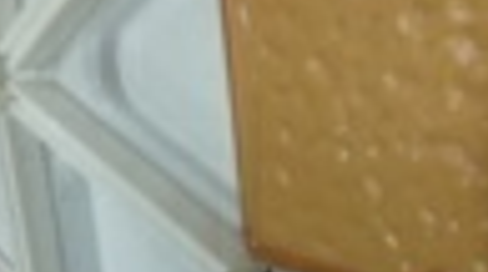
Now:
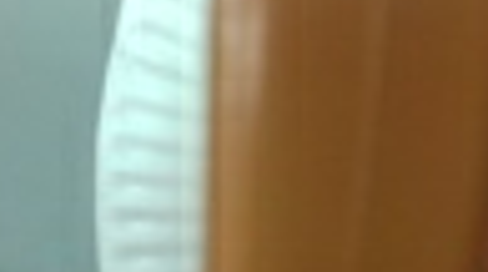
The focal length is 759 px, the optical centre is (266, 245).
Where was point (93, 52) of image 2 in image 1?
out of view
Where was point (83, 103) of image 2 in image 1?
out of view
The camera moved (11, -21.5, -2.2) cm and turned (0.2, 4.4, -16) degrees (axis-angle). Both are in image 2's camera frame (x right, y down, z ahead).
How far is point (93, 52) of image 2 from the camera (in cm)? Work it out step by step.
In image 1: out of view, so can't triangulate
Estimated depth: about 22.4 cm
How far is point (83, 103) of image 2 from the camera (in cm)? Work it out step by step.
In image 1: out of view, so can't triangulate
Estimated depth: about 22.8 cm
